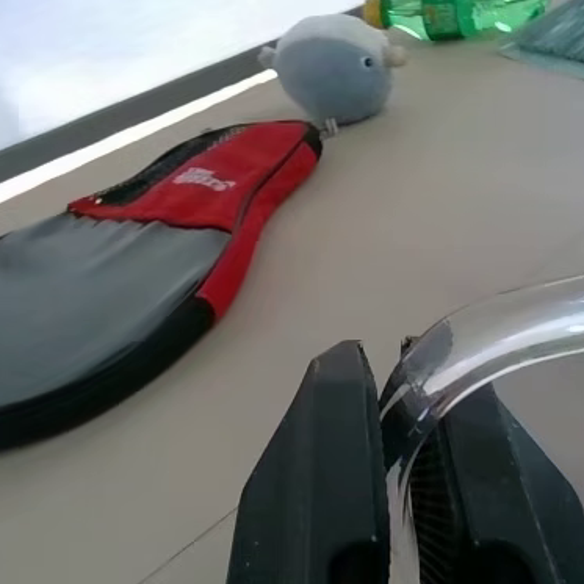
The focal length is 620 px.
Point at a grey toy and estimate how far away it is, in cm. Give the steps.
Position in the image: (335, 61)
Opposite edges: (300, 23), (380, 109)
Size in pixels = sqrt((380 - 300)**2 + (109 - 23)**2) = 117 px
True size ~ 7.7 cm
Distance from the camera = focal length * true size / size in pixels = 620 * 7.7 / 117 = 40.8 cm
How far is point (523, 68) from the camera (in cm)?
45.2
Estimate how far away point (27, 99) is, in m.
0.610
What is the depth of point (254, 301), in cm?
27.4
